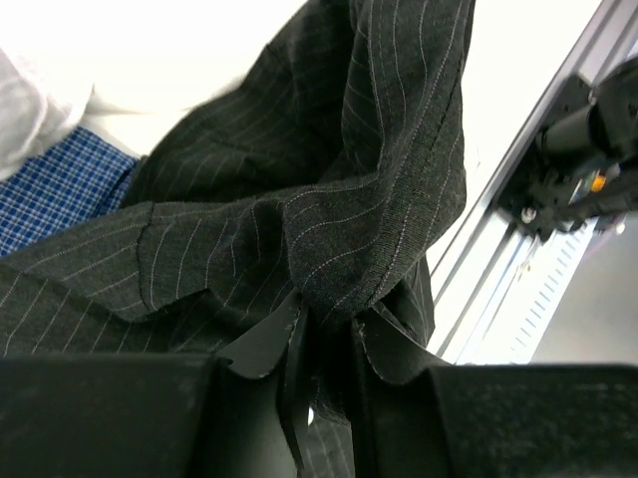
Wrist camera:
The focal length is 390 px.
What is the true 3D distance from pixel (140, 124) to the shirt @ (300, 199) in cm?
23.9 centimeters
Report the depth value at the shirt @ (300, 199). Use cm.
12.1 centimeters
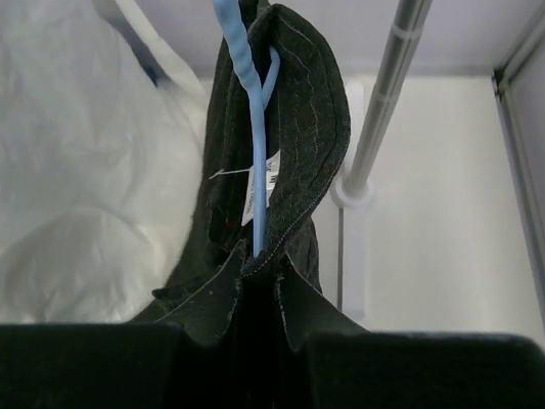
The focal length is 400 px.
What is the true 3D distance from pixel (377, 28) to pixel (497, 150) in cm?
25.7 centimeters
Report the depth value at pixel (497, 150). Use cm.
59.4 centimeters
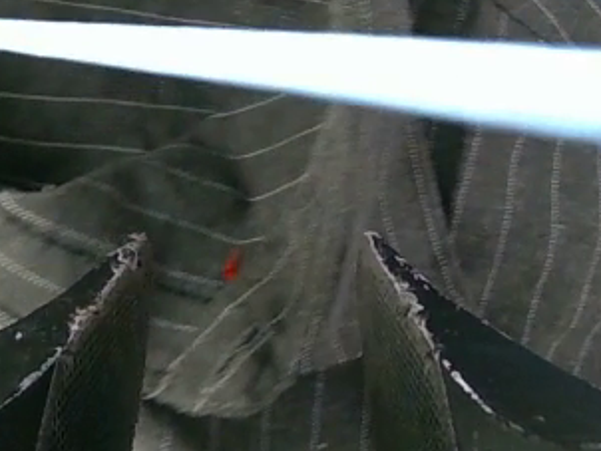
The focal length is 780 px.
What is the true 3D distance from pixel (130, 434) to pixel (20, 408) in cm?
5.5 centimeters
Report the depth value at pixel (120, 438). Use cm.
12.0 centimeters
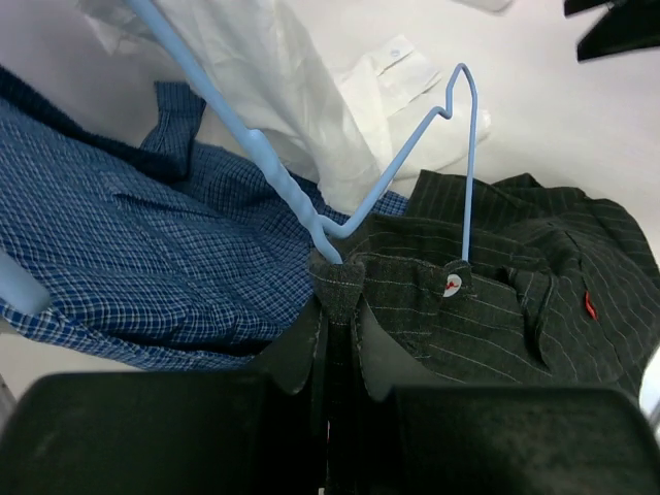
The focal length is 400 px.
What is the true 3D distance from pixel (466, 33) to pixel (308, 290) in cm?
41.5 centimeters
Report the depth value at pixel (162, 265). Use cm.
30.8 centimeters
